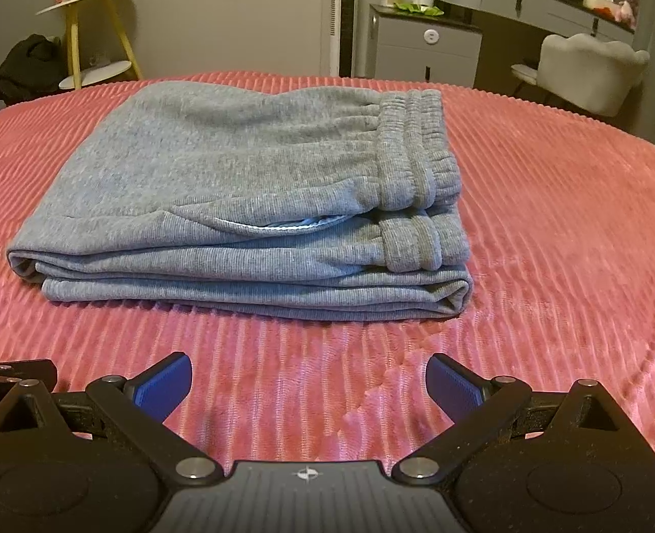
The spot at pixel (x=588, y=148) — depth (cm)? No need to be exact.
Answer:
Roughly 48 cm.
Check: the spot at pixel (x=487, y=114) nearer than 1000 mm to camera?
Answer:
Yes.
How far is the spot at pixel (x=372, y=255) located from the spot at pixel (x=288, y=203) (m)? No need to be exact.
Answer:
approx 0.05 m
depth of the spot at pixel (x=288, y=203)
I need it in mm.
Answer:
It's about 205 mm away.
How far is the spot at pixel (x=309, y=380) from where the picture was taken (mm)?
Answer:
About 198 mm from the camera.
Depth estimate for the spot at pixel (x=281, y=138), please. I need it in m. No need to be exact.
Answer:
The depth is 0.29 m.
